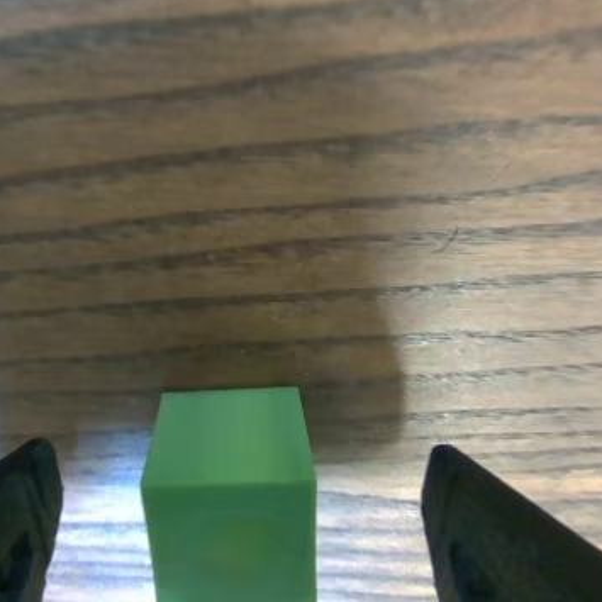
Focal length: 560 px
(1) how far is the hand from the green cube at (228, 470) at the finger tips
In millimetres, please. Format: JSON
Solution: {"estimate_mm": 16}
